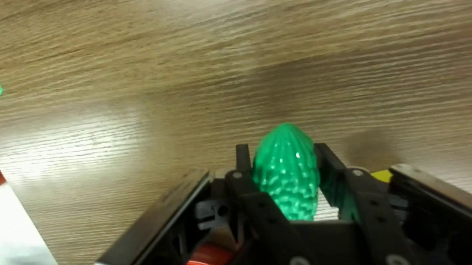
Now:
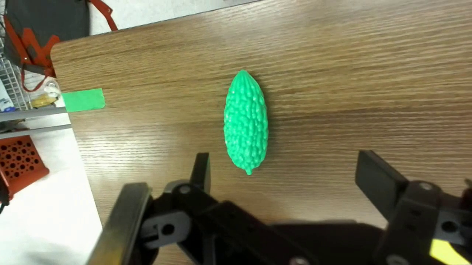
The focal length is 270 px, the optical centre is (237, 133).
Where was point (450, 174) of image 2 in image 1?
[411, 125]
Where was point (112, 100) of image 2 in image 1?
[9, 83]
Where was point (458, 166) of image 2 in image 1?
[419, 114]
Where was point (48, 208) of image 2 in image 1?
[19, 212]
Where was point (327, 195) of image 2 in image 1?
hidden
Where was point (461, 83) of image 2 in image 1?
[416, 12]
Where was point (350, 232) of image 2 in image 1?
on the gripper
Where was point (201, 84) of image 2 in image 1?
[110, 49]
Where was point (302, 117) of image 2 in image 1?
[237, 77]
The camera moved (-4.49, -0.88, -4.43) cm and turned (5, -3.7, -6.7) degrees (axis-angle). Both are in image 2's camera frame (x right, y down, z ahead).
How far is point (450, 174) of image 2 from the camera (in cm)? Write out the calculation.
In image 1: (411, 125)
Lens distortion: small
With the camera's turn undone = (411, 125) rotated by (-5, 3.7, 6.7) degrees = (436, 171)
Disparity in x = 436 − 450 = -14 px
Pixels from centre = 436 − 237 = 199 px
Depth = (focal length × move right − pixels from centre × move ahead) ÷ disparity = (270 × (-4.49) − 199 × (-4.43)) ÷ (-14) = (-1212.3 − (-881.57)) ÷ (-14) = -330.73 ÷ (-14) = 23.6 cm
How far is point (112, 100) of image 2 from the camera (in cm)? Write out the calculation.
In image 1: (9, 83)
Lens distortion: small
With the camera's turn undone = (9, 83) rotated by (-5, 3.7, 6.7) degrees = (46, 85)
Disparity in x = 46 − 112 = -66 px
Pixels from centre = 46 − 237 = -191 px
Depth = (focal length × move right − pixels from centre × move ahead) ÷ disparity = (270 × (-4.49) − (-191) × (-4.43)) ÷ (-66) = (-1212.3 − 846.13) ÷ (-66) = -2058.43 ÷ (-66) = 31.2 cm
